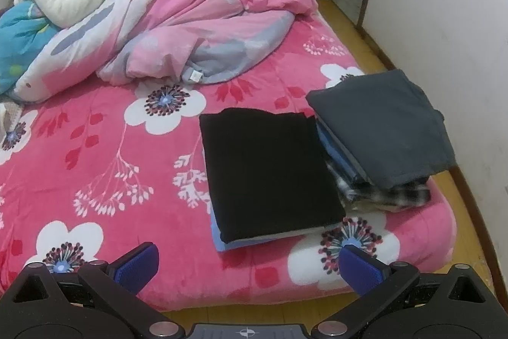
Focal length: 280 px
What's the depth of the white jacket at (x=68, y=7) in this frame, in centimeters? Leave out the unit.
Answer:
64.7
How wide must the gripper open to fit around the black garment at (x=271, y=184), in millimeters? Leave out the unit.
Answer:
239
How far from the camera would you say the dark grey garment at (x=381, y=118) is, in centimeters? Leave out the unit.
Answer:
51.3
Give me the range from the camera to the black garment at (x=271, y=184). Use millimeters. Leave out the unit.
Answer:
522
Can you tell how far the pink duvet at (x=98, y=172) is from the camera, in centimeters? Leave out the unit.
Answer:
65.9
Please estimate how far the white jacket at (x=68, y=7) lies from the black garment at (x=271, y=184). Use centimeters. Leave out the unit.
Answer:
85.1
